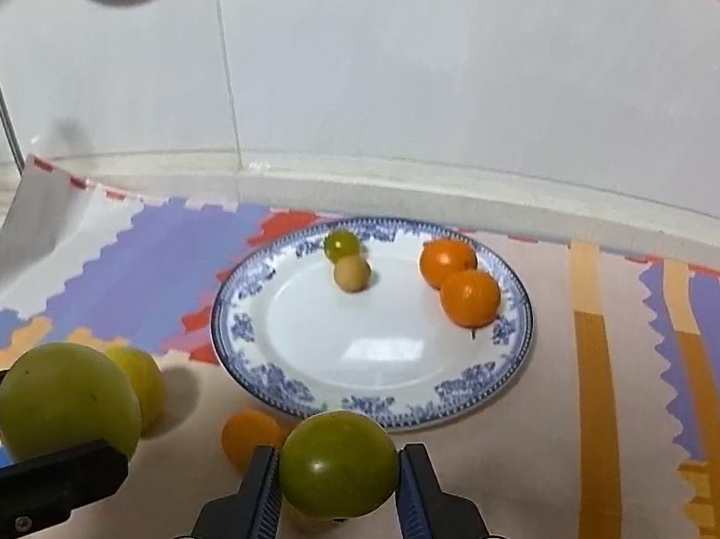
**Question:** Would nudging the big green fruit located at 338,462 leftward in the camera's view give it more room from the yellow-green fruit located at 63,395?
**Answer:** no

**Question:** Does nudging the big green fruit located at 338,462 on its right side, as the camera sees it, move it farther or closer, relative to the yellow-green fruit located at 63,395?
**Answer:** closer

